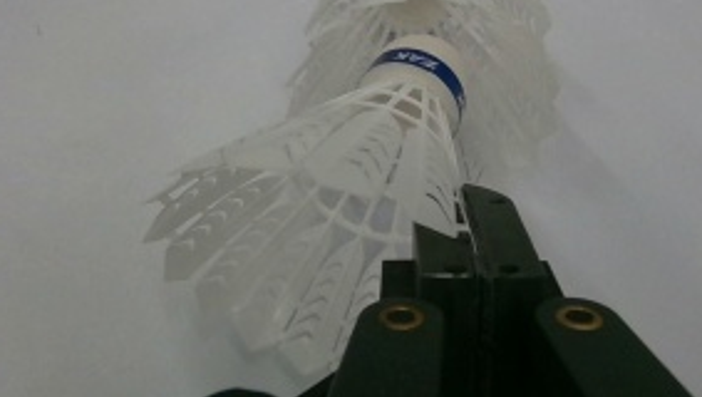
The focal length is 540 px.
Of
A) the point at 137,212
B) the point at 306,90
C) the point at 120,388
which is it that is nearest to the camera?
the point at 120,388

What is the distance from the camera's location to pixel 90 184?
150mm

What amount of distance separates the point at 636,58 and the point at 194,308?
0.16m

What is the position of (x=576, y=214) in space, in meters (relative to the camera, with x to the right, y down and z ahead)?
(0.065, 0.005, 0.149)

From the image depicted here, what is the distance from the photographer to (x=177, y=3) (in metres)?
0.18

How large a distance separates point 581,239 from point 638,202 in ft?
0.08

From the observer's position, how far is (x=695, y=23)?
190 mm

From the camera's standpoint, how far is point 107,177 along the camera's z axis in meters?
0.15

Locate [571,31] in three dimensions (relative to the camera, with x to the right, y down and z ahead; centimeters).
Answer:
(7.9, -6.0, 18.5)

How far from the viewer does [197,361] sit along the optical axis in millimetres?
128

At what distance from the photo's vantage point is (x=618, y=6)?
19.3 cm

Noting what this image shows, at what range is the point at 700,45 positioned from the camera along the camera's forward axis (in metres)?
0.18

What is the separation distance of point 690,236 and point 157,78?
0.16 m

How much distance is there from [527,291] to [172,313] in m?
0.09

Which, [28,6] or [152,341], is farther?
[28,6]

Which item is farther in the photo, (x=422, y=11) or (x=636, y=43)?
(x=636, y=43)

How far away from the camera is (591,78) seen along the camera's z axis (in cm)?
17.5

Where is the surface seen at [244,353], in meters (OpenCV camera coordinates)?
(-0.022, 0.033, 0.118)

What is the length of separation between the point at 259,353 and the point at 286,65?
0.09m

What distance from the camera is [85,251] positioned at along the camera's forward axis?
14.1cm

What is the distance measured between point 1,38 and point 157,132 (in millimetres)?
60

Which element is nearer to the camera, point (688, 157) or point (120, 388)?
point (120, 388)

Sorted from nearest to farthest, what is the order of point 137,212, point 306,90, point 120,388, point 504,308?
point 504,308
point 120,388
point 137,212
point 306,90
